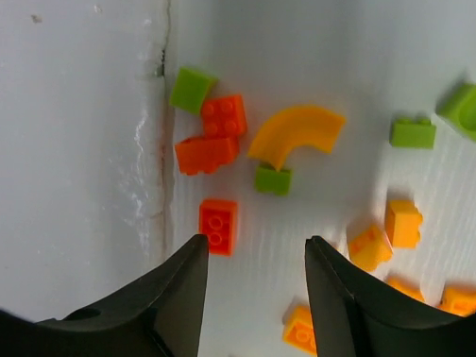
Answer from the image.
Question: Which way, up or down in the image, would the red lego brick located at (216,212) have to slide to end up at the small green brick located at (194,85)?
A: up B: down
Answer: A

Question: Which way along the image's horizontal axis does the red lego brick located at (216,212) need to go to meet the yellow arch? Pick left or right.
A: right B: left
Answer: A

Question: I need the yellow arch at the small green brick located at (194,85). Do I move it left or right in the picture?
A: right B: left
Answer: B

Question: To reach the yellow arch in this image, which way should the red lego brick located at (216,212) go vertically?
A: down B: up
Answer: B

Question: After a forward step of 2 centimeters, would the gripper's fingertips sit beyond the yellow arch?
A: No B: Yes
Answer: A

